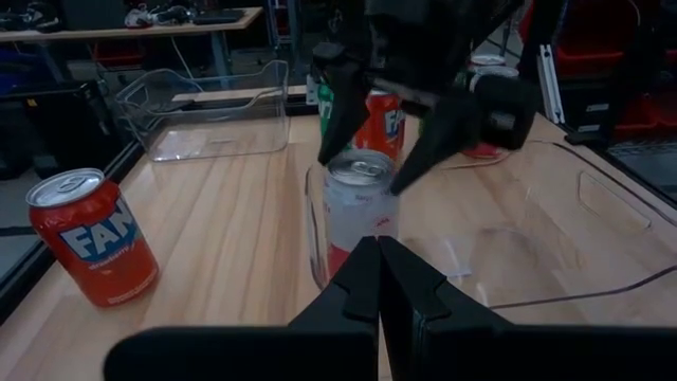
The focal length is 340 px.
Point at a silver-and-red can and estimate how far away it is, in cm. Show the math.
Position in the image: (361, 204)
Opposite edges: (325, 214), (398, 208)
Size in the image = sqrt((398 - 325)^2 + (214 - 208)^2) = 73 px
Real size ≈ 5.9 cm
Distance from the camera = focal length * real size / size in the image = 340 * 5.9 / 73 = 27.5 cm
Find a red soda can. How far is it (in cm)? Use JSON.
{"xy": [379, 137], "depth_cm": 44.4}
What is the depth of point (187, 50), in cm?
266.8
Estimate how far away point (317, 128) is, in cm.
63.4
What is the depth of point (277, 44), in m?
3.522
